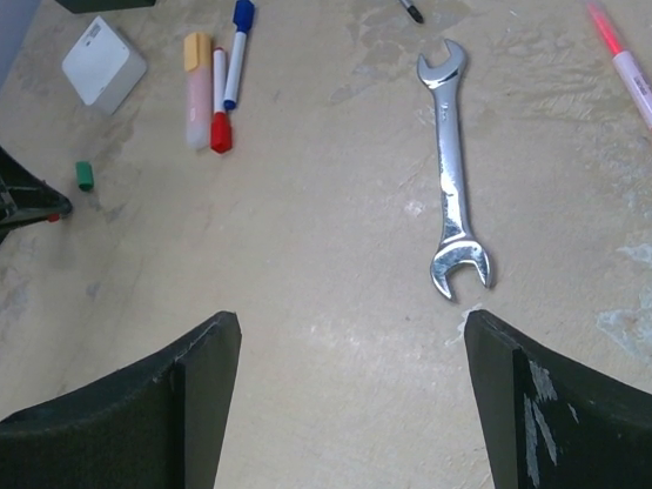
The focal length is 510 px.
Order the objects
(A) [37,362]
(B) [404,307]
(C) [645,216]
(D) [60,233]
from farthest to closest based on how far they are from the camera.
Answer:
(D) [60,233] → (A) [37,362] → (B) [404,307] → (C) [645,216]

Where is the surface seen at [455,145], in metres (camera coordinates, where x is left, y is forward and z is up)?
(-0.079, 0.308, 0.061)

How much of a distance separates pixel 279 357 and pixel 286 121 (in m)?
0.178

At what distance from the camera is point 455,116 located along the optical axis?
0.314 m

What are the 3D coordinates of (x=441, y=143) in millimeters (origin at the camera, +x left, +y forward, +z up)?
(-72, 314, 63)

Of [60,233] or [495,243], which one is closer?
[495,243]

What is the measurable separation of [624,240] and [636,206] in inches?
0.74

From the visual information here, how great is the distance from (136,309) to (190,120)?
0.162m

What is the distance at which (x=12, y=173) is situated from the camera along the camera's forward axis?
454mm

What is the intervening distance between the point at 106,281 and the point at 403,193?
11.01 inches

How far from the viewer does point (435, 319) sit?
0.944ft

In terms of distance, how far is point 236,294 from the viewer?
1.217 feet

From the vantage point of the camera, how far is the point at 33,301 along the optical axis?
19.78 inches

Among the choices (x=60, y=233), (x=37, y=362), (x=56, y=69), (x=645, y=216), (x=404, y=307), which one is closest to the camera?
(x=645, y=216)

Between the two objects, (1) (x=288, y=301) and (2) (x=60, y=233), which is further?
(2) (x=60, y=233)

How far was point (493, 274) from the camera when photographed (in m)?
0.277

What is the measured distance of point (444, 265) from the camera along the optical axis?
29.0 centimetres

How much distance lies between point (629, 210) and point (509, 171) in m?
0.068

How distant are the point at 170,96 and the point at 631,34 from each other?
37.9 cm

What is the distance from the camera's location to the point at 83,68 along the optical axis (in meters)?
0.535

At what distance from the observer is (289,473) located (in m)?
0.310

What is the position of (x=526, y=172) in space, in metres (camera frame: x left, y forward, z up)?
(-0.115, 0.284, 0.041)

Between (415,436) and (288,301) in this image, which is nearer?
(415,436)
